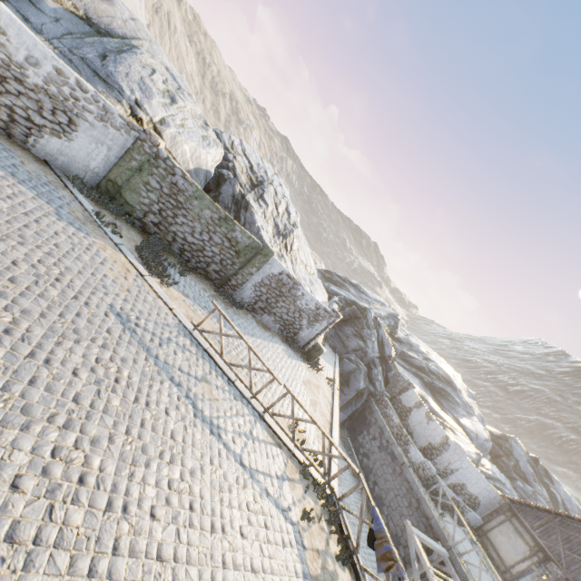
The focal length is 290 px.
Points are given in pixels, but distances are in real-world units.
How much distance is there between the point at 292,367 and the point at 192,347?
6679 millimetres

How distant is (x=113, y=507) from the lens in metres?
4.36

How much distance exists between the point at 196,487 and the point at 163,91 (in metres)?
15.1

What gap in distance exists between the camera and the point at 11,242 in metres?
6.39

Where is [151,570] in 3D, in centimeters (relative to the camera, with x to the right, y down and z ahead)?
(-201, 403, 418)

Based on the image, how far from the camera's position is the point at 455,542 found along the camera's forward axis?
14.9m

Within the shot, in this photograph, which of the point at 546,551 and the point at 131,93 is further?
the point at 546,551

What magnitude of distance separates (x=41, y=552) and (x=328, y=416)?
1147 centimetres

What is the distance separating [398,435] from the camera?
65.9ft

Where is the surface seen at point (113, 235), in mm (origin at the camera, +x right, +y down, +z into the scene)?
(-6021, -1873, 9906)

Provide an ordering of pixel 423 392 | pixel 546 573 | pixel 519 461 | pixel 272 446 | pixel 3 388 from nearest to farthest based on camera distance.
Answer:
pixel 3 388 < pixel 272 446 < pixel 546 573 < pixel 423 392 < pixel 519 461

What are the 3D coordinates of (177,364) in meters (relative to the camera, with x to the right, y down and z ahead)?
(-3.05, 2.00, 7.84)

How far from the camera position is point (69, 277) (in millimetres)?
7012

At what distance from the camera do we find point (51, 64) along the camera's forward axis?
341 inches

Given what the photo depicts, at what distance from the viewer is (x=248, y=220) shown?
15.5 m

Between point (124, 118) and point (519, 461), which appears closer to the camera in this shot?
point (124, 118)

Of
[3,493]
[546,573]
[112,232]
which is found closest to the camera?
[3,493]

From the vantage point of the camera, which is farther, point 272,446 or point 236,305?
point 236,305

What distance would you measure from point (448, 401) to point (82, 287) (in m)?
35.1

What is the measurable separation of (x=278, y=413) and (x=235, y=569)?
169 inches

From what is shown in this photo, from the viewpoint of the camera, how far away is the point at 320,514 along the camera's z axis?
808 cm

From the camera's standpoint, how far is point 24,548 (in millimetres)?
3398

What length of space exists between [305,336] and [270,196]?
10987 millimetres
